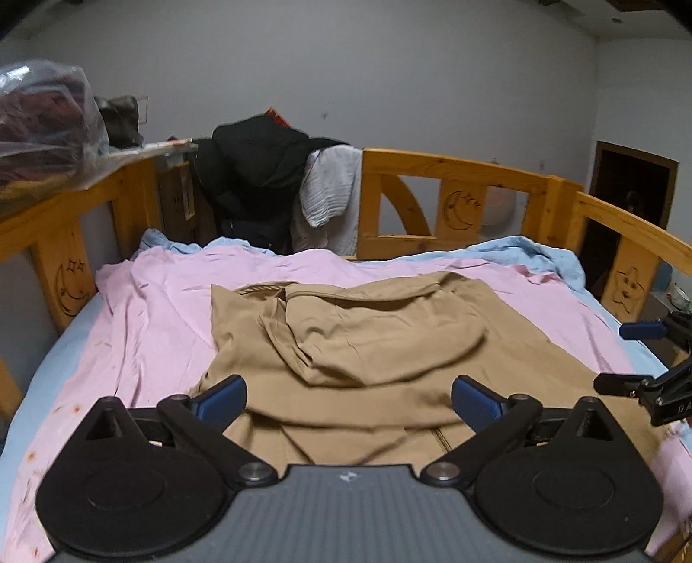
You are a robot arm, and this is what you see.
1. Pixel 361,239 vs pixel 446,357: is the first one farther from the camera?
Yes.
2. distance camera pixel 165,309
16.7 in.
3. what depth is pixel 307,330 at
16.0 in.
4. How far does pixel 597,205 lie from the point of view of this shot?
24.3 in.
